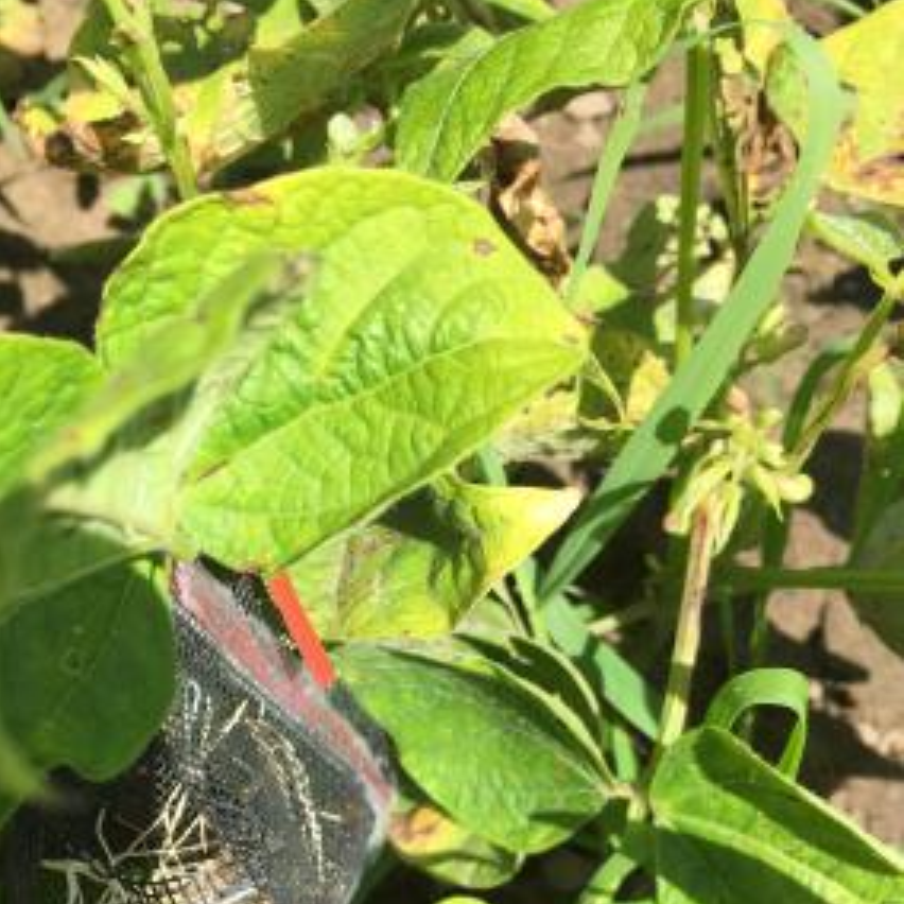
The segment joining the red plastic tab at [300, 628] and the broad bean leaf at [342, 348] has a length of 89 mm.
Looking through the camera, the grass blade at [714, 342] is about 571 mm away.
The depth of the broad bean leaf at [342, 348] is 476 mm.
